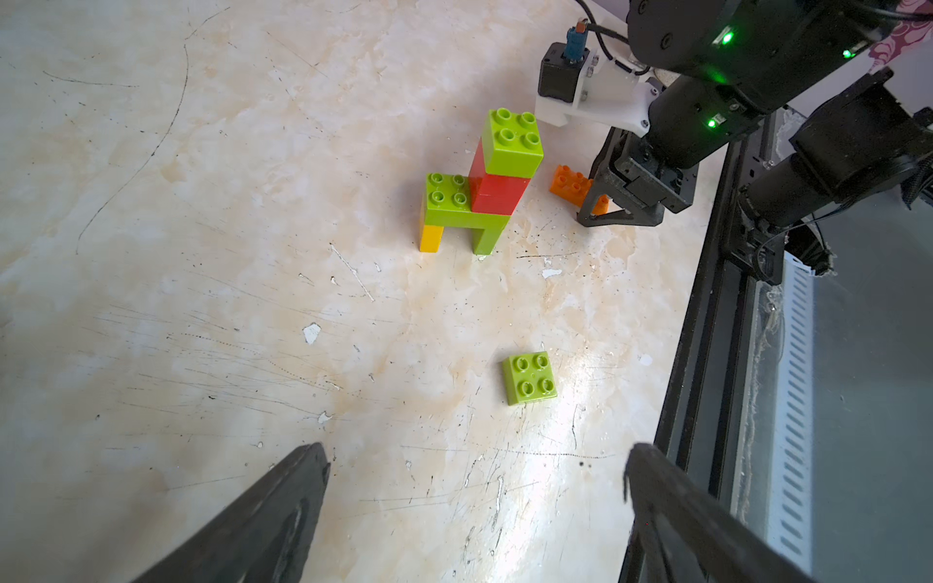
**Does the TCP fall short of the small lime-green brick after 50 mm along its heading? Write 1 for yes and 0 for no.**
1

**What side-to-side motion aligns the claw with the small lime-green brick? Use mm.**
The left/right gap between the gripper fingers and the small lime-green brick measures 44 mm right.

